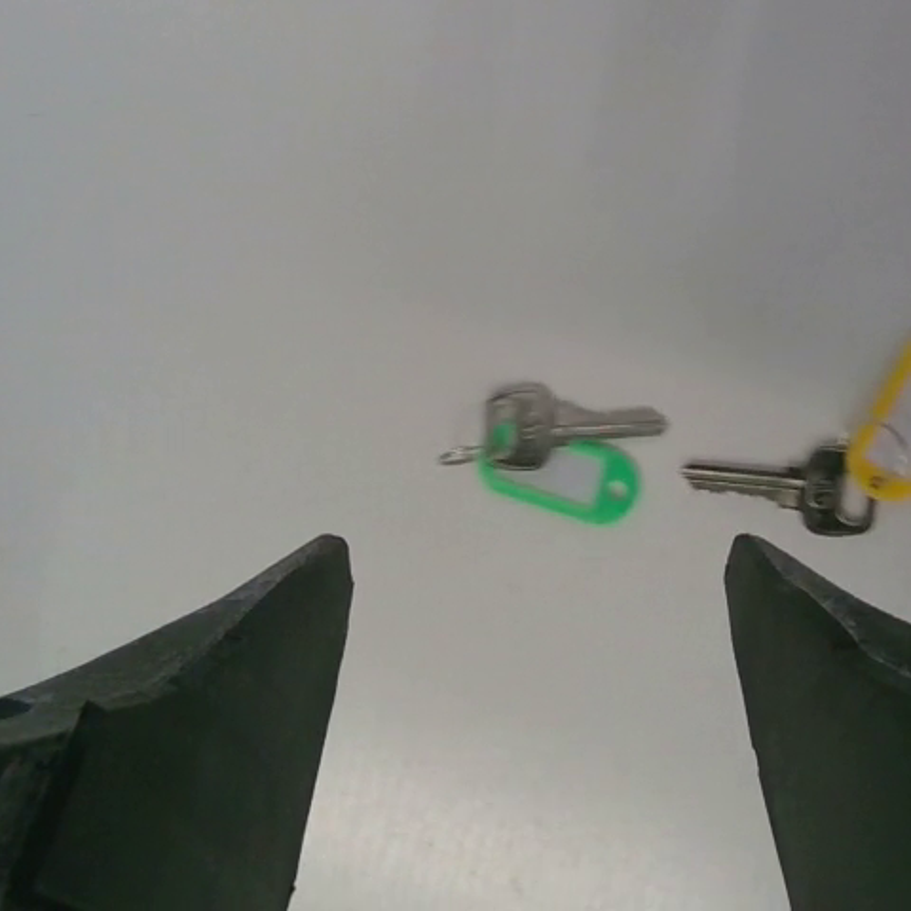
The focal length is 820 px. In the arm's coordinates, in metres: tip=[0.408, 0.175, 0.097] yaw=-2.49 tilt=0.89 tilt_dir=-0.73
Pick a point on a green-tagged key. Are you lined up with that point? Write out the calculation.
Green-tagged key: pixel (555, 467)
Where the gripper would land if lowered vertically: (609, 506)
Offset right in the picture ≈ -0.016 m
Offset up in the picture ≈ 0.011 m
Picture right, in the arm's axes = (cos(yaw), sin(yaw)) = (cos(-2.49), sin(-2.49)) = (-0.795, -0.606)
Picture up, in the arm's axes = (-sin(yaw), cos(yaw)) = (0.606, -0.795)
Move = offset right · picture right + offset up · picture up = -0.016 · (-0.795, -0.606) + 0.011 · (0.606, -0.795) = (0.019, 0.001) m
Target = tip + move = (0.408, 0.175) + (0.019, 0.001) = (0.427, 0.176) m
Distance to move = √(0.019² + 0.001²) = 0.019 m
Lined up (within 0.02 m)? 0.019 < 0.02, so yes
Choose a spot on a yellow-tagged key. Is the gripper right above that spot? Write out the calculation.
Yellow-tagged key: pixel (875, 454)
Where the gripper would land if lowered vertically: (609, 506)
Offset right in the picture ≈ 0.074 m
Offset up in the picture ≈ 0.015 m
Picture right, in the arm's axes = (cos(yaw), sin(yaw)) = (cos(-2.49), sin(-2.49)) = (-0.795, -0.606)
Picture up, in the arm's axes = (-sin(yaw), cos(yaw)) = (0.606, -0.795)
Move = offset right · picture right + offset up · picture up = 0.074 · (-0.795, -0.606) + 0.015 · (0.606, -0.795) = (-0.050, -0.057) m
Target = tip + move = (0.408, 0.175) + (-0.050, -0.057) = (0.358, 0.118) m
Distance to move = √((-0.050)² + (-0.057)²) = 0.076 m
Lined up (within 0.02 m)? 0.076 ≥ 0.02, so no
